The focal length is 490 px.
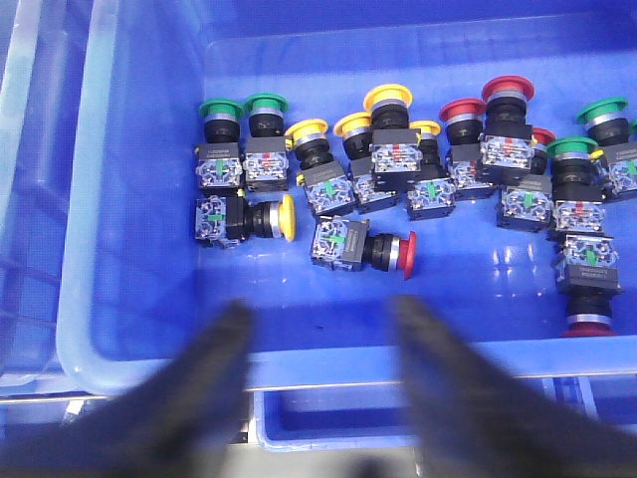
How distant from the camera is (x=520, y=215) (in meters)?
0.37

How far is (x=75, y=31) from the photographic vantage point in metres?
0.32

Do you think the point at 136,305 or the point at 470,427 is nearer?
the point at 470,427

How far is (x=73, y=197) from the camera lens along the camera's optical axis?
24.3 cm

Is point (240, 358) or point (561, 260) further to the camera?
point (561, 260)

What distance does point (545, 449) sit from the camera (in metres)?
0.06

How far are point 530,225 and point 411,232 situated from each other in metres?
0.09

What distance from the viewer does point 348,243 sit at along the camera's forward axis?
0.36 m

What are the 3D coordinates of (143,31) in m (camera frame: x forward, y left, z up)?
(0.313, 0.111, 0.118)

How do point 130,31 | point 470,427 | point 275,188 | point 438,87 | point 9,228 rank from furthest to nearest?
point 438,87 > point 275,188 > point 130,31 > point 9,228 > point 470,427

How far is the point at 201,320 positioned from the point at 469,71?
311 mm

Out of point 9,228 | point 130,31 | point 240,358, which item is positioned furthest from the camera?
point 130,31

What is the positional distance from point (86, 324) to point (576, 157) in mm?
351

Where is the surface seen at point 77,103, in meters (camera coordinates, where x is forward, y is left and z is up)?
(0.310, 0.151, 0.072)

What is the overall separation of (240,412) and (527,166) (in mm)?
302

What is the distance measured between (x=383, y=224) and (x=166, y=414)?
33.4cm

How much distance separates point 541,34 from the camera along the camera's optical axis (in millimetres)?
445

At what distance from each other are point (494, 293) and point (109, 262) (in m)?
0.27

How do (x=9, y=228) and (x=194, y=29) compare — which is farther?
(x=194, y=29)

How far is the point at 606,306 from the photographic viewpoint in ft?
1.13

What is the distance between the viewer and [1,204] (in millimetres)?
247

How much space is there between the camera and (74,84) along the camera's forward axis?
1.015 ft

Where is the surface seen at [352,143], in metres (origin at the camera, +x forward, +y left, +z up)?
(0.390, -0.027, 0.059)
